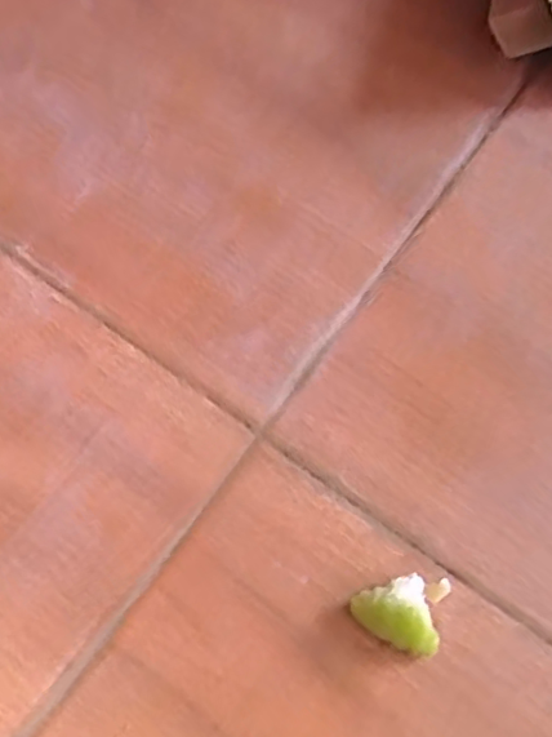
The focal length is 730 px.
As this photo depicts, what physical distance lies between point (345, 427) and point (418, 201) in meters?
0.132

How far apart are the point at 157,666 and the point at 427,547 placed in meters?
0.127

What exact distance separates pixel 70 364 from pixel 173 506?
8.4 cm

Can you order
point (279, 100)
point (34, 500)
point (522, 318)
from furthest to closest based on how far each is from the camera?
point (279, 100) > point (522, 318) > point (34, 500)

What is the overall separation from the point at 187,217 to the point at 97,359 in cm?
9.0

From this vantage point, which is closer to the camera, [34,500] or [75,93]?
[34,500]

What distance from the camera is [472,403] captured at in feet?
1.162

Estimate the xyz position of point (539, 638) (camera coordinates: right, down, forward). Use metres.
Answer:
(0.112, 0.115, 0.316)

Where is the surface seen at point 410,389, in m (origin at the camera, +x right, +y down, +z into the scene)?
(0.064, 0.010, 0.354)

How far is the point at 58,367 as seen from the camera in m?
0.343

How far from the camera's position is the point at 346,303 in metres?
0.368

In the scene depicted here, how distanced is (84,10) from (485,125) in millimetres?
237

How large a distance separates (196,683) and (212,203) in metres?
0.232

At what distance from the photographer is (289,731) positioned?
0.296 meters

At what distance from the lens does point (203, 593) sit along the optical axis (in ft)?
1.024

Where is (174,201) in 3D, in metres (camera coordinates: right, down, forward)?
(-0.053, -0.086, 0.382)

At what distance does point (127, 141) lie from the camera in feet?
1.286

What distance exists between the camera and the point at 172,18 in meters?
0.424

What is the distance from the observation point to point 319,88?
1.369 ft

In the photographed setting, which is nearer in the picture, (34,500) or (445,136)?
(34,500)

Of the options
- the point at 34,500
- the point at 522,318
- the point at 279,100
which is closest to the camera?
the point at 34,500

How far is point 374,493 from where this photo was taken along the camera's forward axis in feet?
1.093

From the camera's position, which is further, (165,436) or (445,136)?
(445,136)
